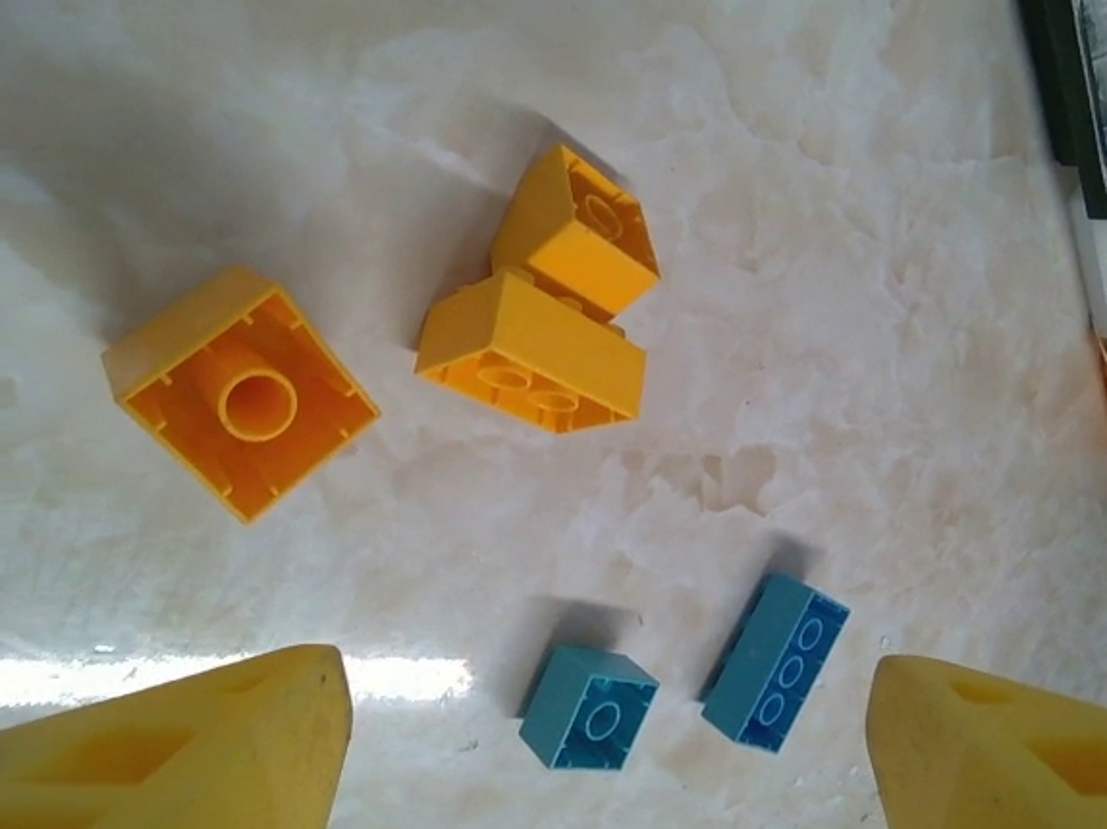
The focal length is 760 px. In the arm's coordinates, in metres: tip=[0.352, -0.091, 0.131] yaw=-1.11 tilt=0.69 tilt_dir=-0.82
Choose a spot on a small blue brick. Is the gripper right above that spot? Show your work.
Small blue brick: at (791, 631)
Where the gripper would land: (310, 449)
Gap right in the picture: about 0.158 m
Gap up in the picture: about -0.095 m
Picture right, in the arm's axes = (cos(yaw), sin(yaw)) = (cos(-1.11), sin(-1.11)) = (0.445, -0.896)
Picture up, in the arm's axes = (-sin(yaw), cos(yaw)) = (0.896, 0.445)
Move = gap right * picture right + gap up * picture up = 0.158 * (0.445, -0.896) + (-0.095) * (0.896, 0.445) = (-0.015, -0.184) m
New position = tip + move = (0.352, -0.091) + (-0.015, -0.184) = (0.337, -0.275) m
Distance to move = sqrt((-0.015)^2 + (-0.184)^2) = 0.185 m
Lined up (within 0.02 m)? 0.185 >= 0.02, so no
